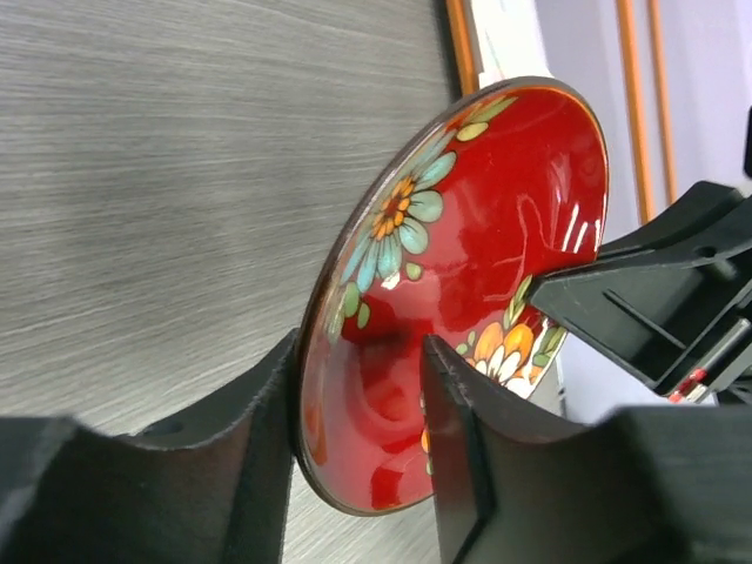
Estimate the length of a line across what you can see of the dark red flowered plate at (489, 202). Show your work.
Physical span ≈ 14.2 cm
Opposite edges: (334, 504), (562, 85)
Span in pixels = √((562 − 334)² + (504 − 85)²) = 477 px
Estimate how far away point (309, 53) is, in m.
0.328
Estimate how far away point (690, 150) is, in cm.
55.8
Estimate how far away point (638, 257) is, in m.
0.205
